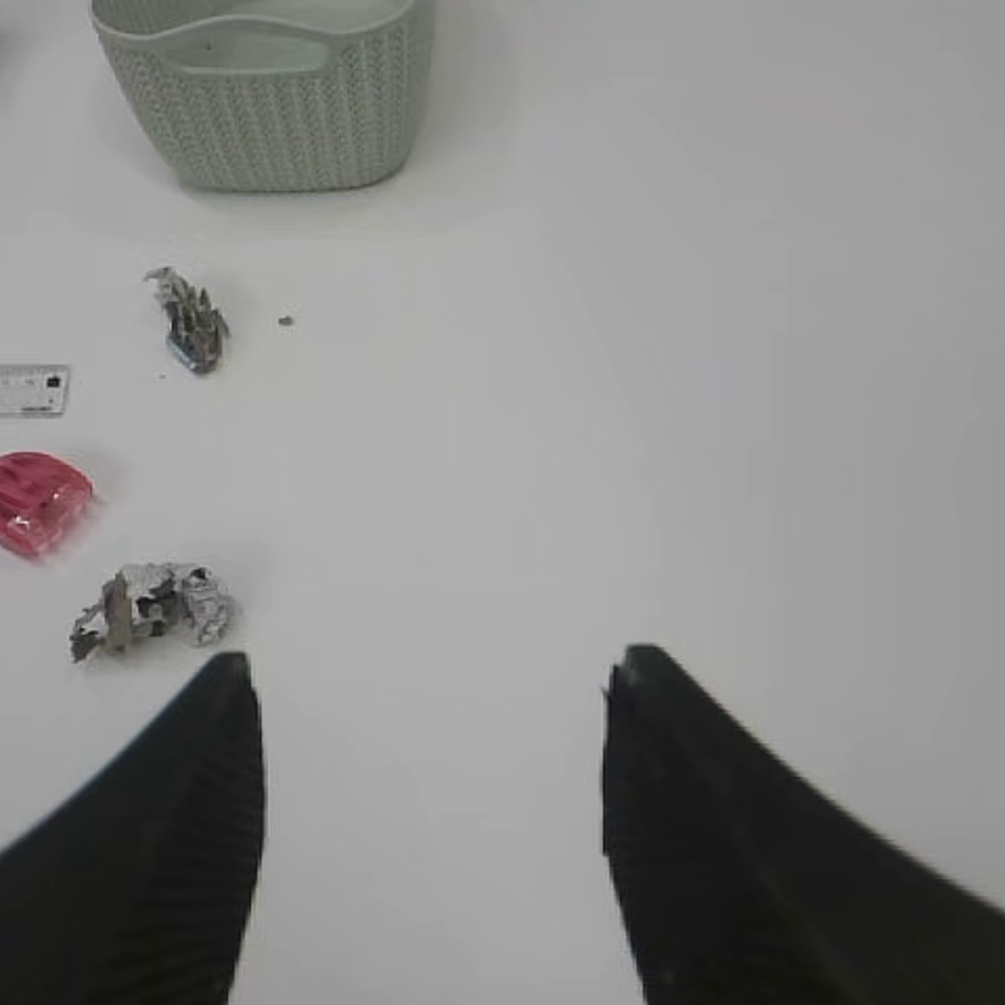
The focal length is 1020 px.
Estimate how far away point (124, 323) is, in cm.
47.0
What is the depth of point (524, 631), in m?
0.369
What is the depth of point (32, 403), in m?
0.441
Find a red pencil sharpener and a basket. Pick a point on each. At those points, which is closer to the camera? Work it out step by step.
Red pencil sharpener: pixel (26, 497), depth ≈ 39.7 cm
Basket: pixel (258, 95), depth ≈ 45.7 cm
Depths: 39.7 < 45.7
Closer: red pencil sharpener
